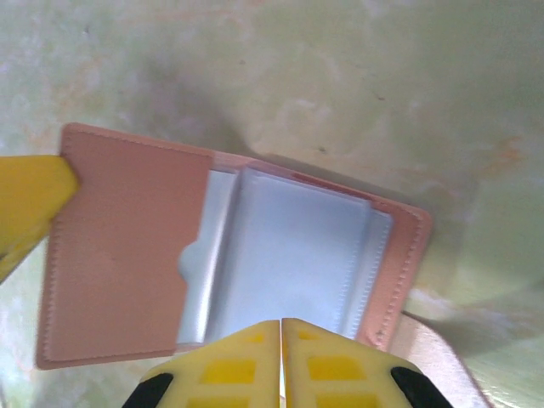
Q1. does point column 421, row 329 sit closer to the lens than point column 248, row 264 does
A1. Yes

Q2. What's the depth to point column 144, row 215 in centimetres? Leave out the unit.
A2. 13.9

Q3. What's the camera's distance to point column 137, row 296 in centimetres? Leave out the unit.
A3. 14.6

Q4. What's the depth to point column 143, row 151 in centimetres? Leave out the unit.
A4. 13.5

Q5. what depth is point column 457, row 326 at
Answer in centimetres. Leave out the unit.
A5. 12.1

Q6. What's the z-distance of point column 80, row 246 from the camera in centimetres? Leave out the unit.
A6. 13.2

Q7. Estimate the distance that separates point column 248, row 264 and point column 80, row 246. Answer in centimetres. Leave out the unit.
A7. 7.1

